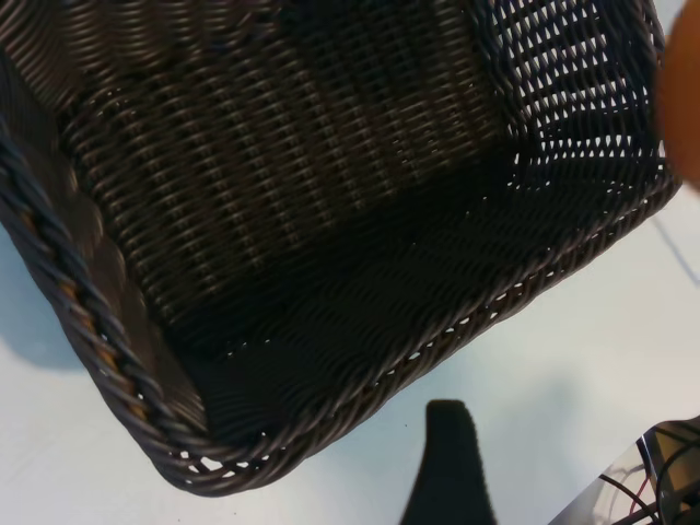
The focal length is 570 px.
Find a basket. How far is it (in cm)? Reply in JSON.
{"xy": [525, 279], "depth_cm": 22.8}
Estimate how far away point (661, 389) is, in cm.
42.6
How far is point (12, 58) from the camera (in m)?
0.18
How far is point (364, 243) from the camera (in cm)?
27.1
